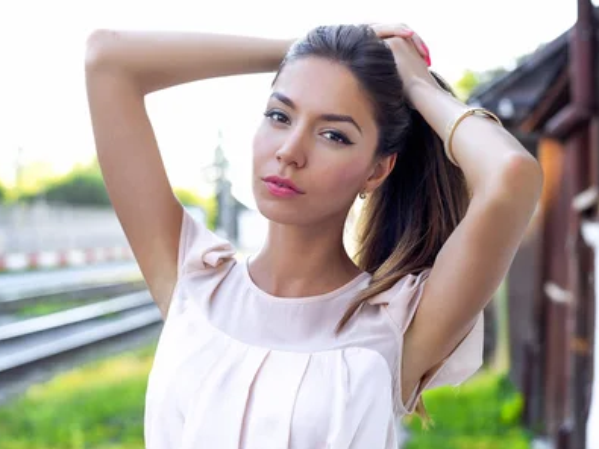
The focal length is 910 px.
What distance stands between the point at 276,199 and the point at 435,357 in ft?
1.49

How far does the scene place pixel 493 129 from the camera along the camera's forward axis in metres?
1.73

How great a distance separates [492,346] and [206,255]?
35.1 ft

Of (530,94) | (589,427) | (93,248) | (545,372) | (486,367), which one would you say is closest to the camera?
(589,427)

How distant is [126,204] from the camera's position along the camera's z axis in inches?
81.2

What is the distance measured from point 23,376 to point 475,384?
198 inches

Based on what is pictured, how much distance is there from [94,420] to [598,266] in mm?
4814

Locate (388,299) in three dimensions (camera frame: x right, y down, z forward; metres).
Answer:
(0.18, 0.15, 1.83)

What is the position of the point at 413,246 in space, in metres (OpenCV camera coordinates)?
(0.24, 0.05, 1.95)

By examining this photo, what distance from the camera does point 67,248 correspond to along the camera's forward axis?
3885cm

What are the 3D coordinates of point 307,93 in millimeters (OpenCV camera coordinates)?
(15, -263, 1825)

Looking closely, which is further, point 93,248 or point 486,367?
point 93,248

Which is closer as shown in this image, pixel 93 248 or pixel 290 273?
pixel 290 273

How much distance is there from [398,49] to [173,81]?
51 cm

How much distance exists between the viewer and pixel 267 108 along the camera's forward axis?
6.15 ft

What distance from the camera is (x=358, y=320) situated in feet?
6.11

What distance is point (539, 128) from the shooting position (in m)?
8.02

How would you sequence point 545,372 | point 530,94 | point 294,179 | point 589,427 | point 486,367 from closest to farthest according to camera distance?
1. point 294,179
2. point 589,427
3. point 530,94
4. point 545,372
5. point 486,367

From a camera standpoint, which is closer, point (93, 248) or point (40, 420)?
point (40, 420)

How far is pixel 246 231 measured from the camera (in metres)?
46.8

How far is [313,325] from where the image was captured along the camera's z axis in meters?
1.91

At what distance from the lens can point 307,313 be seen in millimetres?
1926

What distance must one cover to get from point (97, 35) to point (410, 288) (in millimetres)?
882
